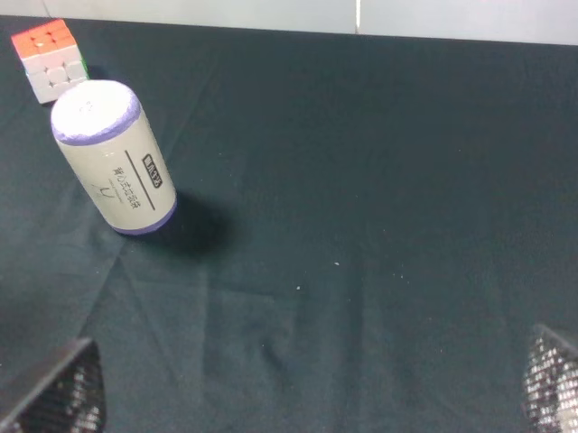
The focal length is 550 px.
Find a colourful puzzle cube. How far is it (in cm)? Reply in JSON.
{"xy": [47, 49], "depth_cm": 59.3}
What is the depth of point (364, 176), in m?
0.51
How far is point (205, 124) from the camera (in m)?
0.57
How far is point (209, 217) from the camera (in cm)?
48.7
